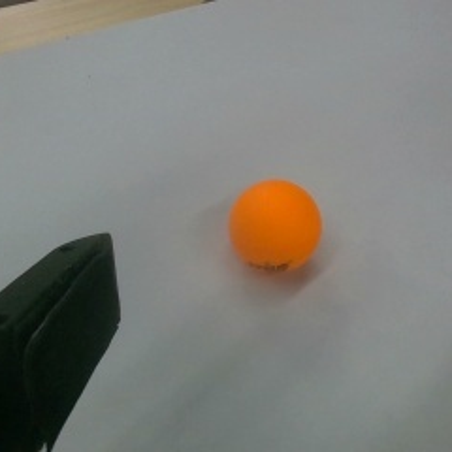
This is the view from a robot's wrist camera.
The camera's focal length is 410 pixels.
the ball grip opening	3.7 cm.
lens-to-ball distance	16.2 cm.
